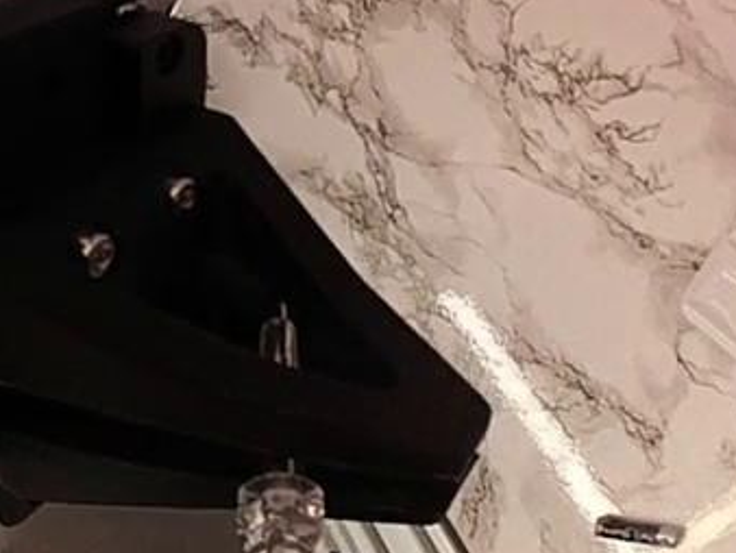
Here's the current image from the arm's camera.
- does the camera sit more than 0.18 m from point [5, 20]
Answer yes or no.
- No.
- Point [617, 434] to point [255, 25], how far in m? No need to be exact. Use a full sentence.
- Measured point to point, point [617, 434] and point [255, 25] are 0.41 m apart.
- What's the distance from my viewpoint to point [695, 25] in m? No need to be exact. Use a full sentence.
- The picture puts point [695, 25] at a depth of 0.35 m.
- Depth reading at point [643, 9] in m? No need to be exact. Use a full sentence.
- From the lens, point [643, 9] is about 0.37 m away.
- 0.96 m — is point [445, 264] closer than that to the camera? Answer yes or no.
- Yes.
